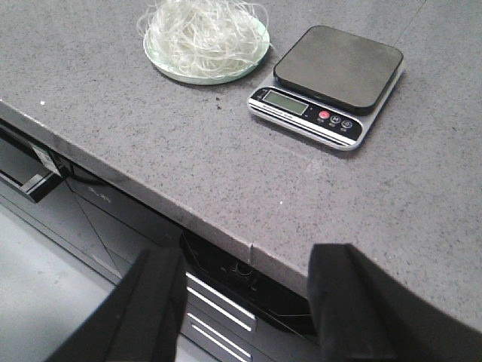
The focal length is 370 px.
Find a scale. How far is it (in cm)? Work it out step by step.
Position in the image: (327, 90)
Edge pixels: (279, 62), (382, 106)
Apparent size = sqrt((382 - 279)^2 + (106 - 62)^2) = 112 px
Real size: about 14.0 cm
Distance = focal length * real size / apparent size = 370 * 14.0 / 112 = 46.2 cm
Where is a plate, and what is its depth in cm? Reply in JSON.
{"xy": [168, 69], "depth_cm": 50.5}
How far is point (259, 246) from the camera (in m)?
0.362
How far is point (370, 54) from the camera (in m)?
0.498
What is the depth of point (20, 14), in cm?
62.5
